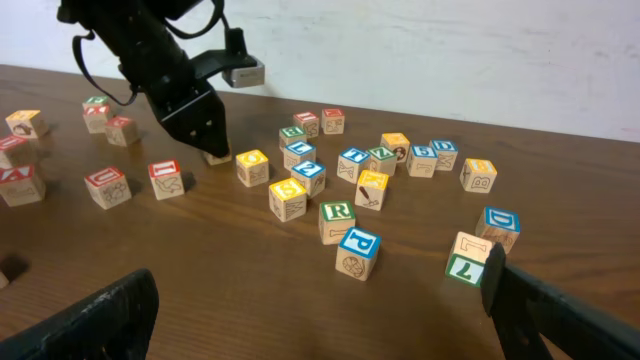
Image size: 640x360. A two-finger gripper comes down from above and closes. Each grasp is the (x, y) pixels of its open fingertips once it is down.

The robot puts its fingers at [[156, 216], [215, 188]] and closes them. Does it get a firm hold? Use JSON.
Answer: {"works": false, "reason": "misses"}

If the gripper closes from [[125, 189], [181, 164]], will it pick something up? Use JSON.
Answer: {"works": false, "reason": "slips"}

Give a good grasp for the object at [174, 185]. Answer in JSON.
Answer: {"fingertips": [[143, 191], [192, 180]]}

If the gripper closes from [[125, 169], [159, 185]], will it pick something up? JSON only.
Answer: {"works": false, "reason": "misses"}

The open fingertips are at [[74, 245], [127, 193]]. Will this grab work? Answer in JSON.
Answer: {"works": false, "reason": "finger_hits_object"}

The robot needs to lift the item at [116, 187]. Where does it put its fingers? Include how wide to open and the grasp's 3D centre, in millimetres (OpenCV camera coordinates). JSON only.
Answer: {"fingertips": [[88, 218], [136, 175]], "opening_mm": 78, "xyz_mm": [-221, 18, 352]}

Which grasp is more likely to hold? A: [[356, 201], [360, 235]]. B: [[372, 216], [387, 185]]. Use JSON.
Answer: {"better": "B", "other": "finger_hits_object"}

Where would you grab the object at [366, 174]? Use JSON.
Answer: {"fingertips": [[347, 191], [392, 202]]}

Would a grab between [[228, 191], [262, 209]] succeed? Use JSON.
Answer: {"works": false, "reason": "finger_hits_object"}

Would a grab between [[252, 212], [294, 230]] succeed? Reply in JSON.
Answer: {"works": false, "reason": "slips"}

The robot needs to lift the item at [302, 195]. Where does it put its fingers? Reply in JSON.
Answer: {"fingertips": [[265, 201], [304, 219]]}

